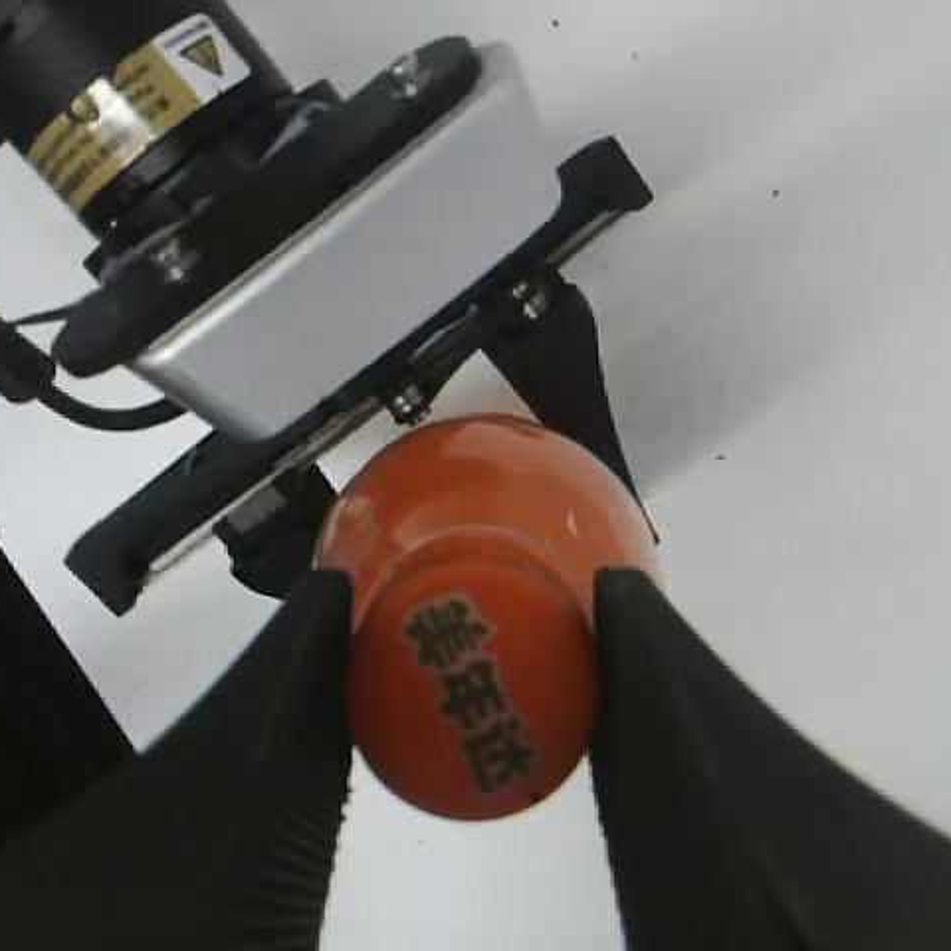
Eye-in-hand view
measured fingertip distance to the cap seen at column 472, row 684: 18 millimetres
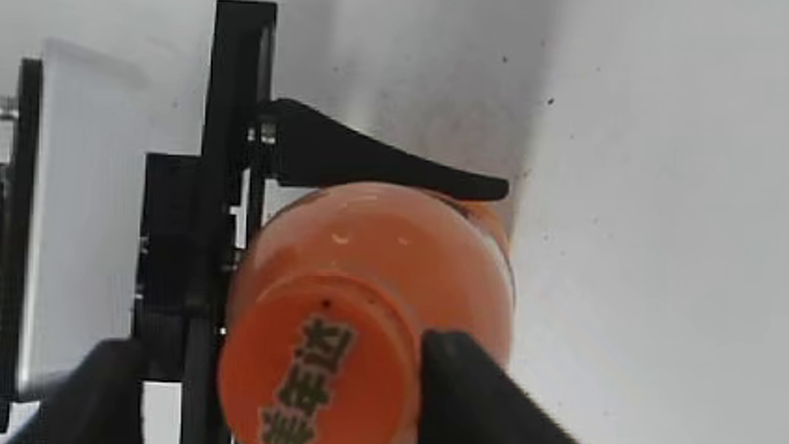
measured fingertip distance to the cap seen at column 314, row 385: 15 millimetres
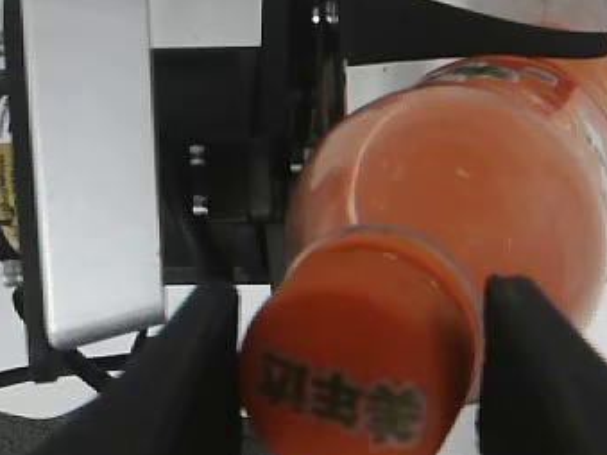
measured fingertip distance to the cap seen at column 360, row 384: 16 millimetres
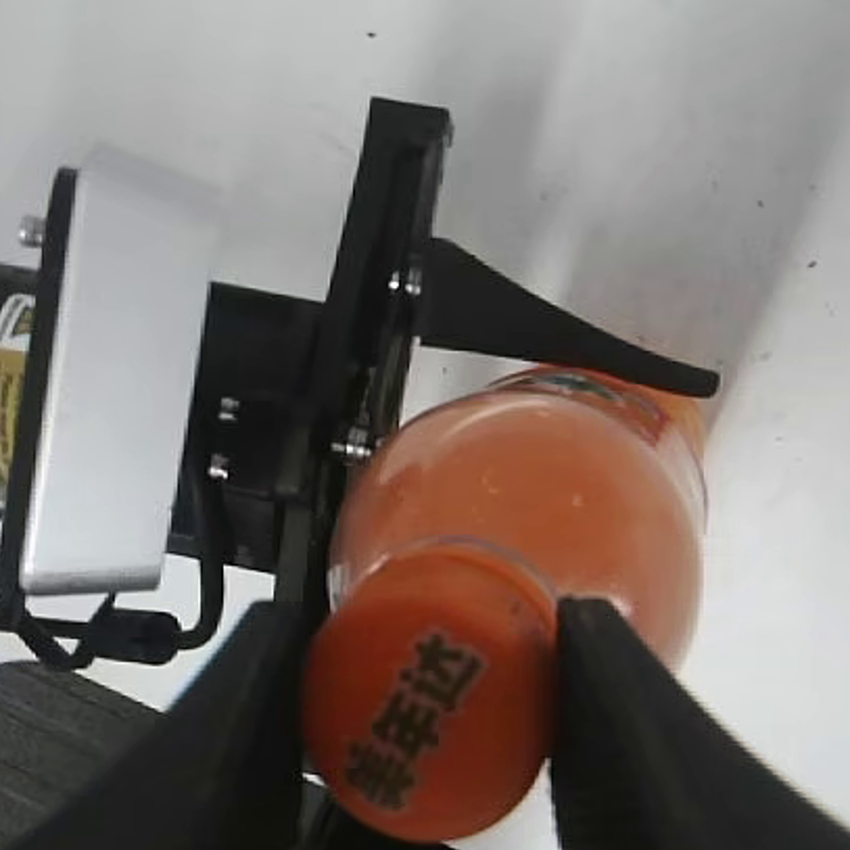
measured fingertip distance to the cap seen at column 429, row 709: 16 millimetres
